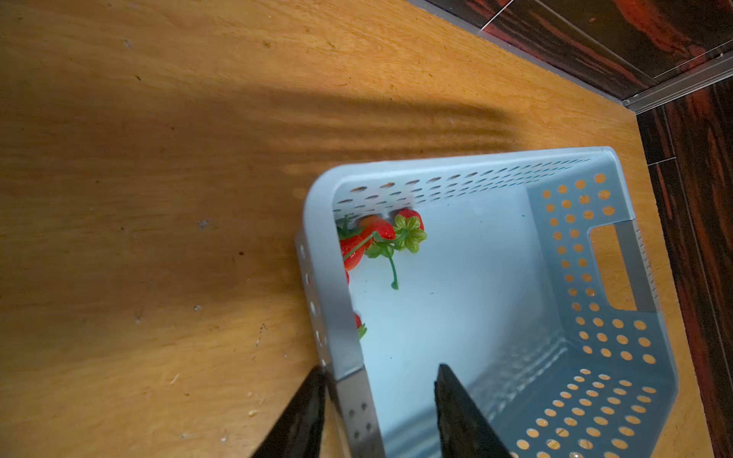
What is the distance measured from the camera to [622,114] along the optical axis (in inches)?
21.70

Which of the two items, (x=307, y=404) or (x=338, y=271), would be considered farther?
(x=338, y=271)

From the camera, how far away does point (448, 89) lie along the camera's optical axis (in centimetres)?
26.6

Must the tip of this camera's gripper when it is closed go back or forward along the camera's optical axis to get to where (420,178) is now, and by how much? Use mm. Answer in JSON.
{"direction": "forward", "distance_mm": 38}

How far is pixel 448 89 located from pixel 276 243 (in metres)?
0.23

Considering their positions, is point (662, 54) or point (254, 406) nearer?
point (254, 406)

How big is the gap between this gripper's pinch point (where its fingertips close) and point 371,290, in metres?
0.09

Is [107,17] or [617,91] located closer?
[107,17]

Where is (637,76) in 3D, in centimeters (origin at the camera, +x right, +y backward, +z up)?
(51.1, -49.0, 27.7)

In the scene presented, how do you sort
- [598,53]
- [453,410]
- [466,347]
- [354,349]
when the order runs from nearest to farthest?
[453,410] < [354,349] < [466,347] < [598,53]

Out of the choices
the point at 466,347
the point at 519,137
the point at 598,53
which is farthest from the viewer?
the point at 598,53

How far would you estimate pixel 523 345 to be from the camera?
0.853ft

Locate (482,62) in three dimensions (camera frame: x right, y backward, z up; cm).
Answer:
(13.3, -30.6, 18.7)

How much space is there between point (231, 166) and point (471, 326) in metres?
0.22

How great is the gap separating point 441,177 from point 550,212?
21.0cm

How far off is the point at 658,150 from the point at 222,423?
34.96 inches

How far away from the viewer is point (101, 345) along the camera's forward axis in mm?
115

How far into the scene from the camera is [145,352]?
0.12 meters

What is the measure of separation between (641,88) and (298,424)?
81.6 centimetres

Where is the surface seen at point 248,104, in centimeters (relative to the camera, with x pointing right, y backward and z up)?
(-7.8, -16.3, 7.5)

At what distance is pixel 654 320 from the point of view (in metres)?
0.23

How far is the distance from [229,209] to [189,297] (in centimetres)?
4.8

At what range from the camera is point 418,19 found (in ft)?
0.85

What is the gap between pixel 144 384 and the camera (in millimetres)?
121

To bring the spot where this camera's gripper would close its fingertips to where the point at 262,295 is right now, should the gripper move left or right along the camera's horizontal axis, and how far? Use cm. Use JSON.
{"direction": "left", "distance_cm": 6.3}

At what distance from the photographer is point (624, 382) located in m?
0.24

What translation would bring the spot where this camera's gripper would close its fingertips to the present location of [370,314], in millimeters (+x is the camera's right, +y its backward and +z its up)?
(0, -85, -5)
